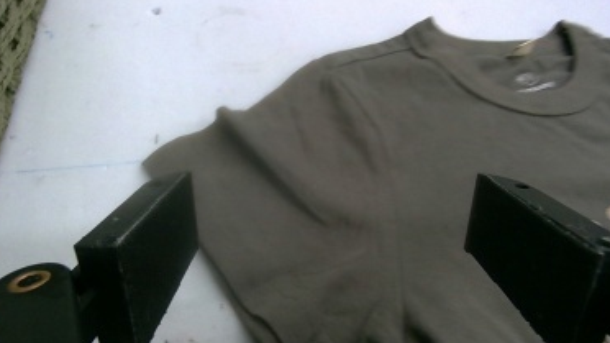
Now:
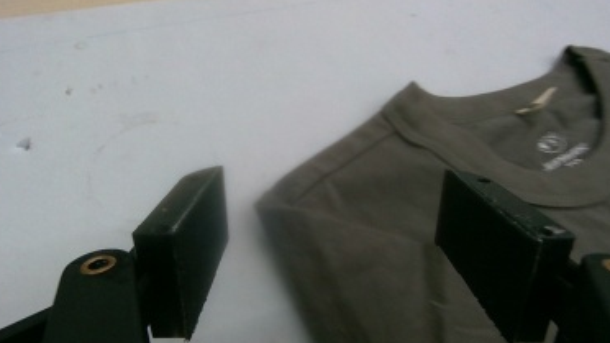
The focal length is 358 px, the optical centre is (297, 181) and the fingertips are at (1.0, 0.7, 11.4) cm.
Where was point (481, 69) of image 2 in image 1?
[485, 26]
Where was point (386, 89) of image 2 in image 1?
[409, 24]
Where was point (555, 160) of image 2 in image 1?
[527, 88]
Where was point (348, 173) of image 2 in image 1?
[373, 62]
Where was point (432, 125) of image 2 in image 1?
[438, 46]
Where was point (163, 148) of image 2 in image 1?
[246, 29]
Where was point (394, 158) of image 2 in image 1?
[407, 60]
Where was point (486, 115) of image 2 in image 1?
[482, 52]
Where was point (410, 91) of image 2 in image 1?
[427, 22]
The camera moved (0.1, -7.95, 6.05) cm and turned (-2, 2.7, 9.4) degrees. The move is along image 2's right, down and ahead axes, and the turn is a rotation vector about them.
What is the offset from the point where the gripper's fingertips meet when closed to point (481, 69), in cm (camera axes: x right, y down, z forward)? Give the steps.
Same point in image 1: (485, 26)
Lens distortion: small
With the camera's turn undone = (485, 26) rotated by (2, -2.7, -9.4) degrees = (439, -13)
Shift in y = -13 − 69 = -82 px
Pixels from centre = -13 − 181 = -194 px
Depth = (focal length × move down − pixels from centre × move ahead) / shift = (358 × (-7.95) − (-194) × 6.05) / (-82) = (-2846.1 − (-1173.7)) / (-82) = -1672.4 / (-82) = 20.4 cm
Right of the camera = (x − centre x) × depth / focal length = (481 − 297) × 20.4 / 358 = 10.5 cm
Down from the camera = (y − centre y) × depth / focal length = (69 − 181) × 20.4 / 358 = -6.4 cm
From the fingertips = (right, down, depth) − fingertips = (10.5, -6.4, 20.4) − (1.0, 0.7, 11.4) = (9.5, -7.1, 9.0) cm
If I closed now, would that point be between the fingertips? no
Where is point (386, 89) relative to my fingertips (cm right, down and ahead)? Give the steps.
Same point in image 1: (409, 24)
Lens distortion: small
With the camera's turn undone = (409, 24) rotated by (2, -2.7, -9.4) degrees = (364, -4)
Shift in y = -4 − 89 = -93 px
Pixels from centre = -4 − 181 = -185 px
Depth = (focal length × move down − pixels from centre × move ahead) / shift = (358 × (-7.95) − (-185) × 6.05) / (-93) = (-2846.1 − (-1119.25)) / (-93) = -1726.85 / (-93) = 18.6 cm
Right of the camera = (x − centre x) × depth / focal length = (386 − 297) × 18.6 / 358 = 4.6 cm
Down from the camera = (y − centre y) × depth / focal length = (89 − 181) × 18.6 / 358 = -4.8 cm
From the fingertips = (right, down, depth) − fingertips = (4.6, -4.8, 18.6) − (1.0, 0.7, 11.4) = (3.6, -5.5, 7.2) cm
If I closed now, would that point be between the fingertips? no
